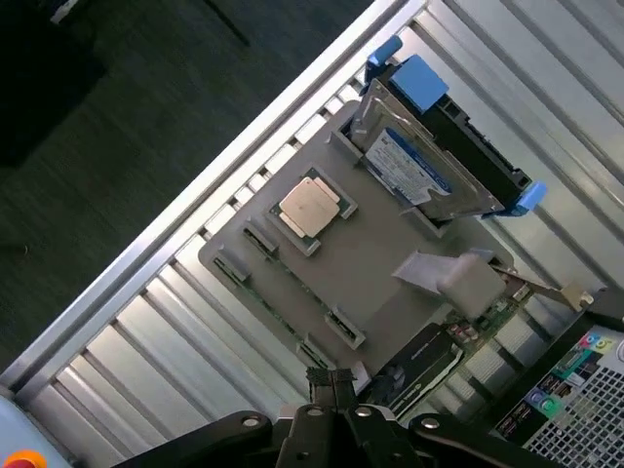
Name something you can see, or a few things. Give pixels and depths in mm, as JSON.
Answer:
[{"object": "grey holder", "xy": [380, 253], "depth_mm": 352}]

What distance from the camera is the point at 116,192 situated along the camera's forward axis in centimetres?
119.6

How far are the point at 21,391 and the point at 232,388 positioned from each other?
197 millimetres

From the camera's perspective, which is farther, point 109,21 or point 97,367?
point 109,21

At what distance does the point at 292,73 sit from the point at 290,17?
188 mm

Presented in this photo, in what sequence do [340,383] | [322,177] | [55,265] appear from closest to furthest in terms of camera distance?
[340,383]
[322,177]
[55,265]

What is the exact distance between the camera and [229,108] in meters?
1.207

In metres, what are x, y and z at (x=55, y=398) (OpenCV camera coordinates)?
(-0.240, 0.150, 0.356)

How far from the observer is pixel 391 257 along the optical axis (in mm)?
352

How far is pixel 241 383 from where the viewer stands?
14.15 inches

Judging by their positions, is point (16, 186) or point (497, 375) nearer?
point (497, 375)

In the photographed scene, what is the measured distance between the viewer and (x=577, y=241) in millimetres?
364

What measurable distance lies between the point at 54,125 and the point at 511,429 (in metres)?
1.426

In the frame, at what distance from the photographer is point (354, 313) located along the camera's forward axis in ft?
1.153

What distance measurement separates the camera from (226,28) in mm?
1218

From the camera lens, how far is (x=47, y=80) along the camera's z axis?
1.212 m

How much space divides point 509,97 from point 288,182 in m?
0.228

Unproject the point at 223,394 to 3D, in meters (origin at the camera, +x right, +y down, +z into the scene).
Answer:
(-0.082, 0.146, 0.359)
